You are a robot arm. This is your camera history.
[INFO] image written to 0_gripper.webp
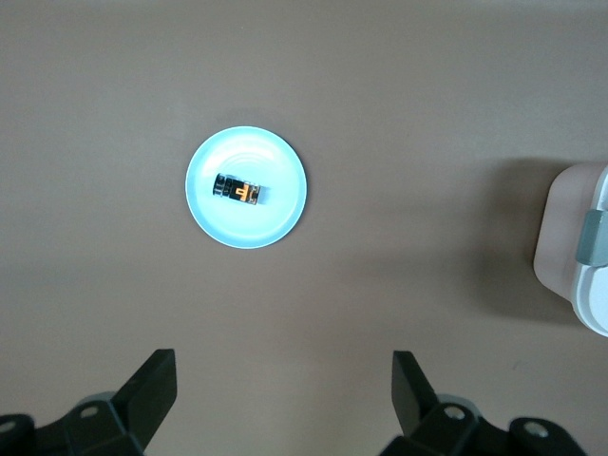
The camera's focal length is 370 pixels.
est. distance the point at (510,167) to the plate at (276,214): 0.366 m
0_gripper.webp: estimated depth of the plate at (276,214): 0.577 m
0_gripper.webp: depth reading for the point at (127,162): 0.578 m
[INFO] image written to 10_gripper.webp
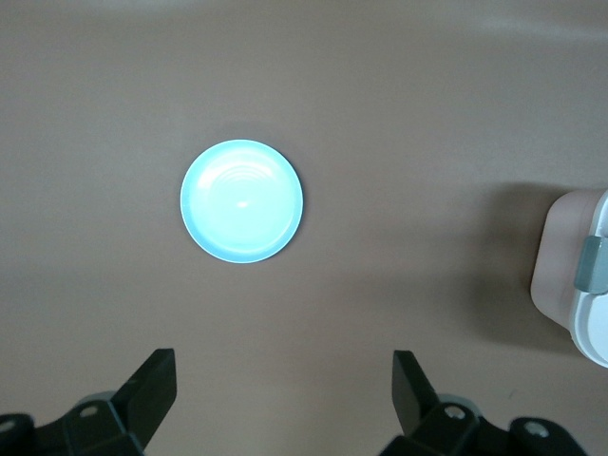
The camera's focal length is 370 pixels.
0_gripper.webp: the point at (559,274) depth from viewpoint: 0.500 m
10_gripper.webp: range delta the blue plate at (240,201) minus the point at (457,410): 0.459 m
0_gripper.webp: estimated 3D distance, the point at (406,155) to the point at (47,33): 0.571 m
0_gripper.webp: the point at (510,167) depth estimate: 0.559 m
